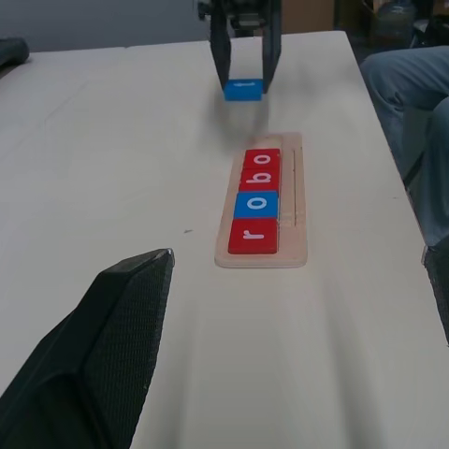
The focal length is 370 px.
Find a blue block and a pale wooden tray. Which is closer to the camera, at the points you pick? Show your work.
Blue block: at (253, 205), depth ~ 26.1 cm
Pale wooden tray: at (292, 254), depth ~ 22.6 cm
Compare the depths: 22.6 < 26.1
Answer: pale wooden tray
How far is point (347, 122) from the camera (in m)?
0.35
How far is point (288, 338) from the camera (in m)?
0.19
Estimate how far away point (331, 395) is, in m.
0.17
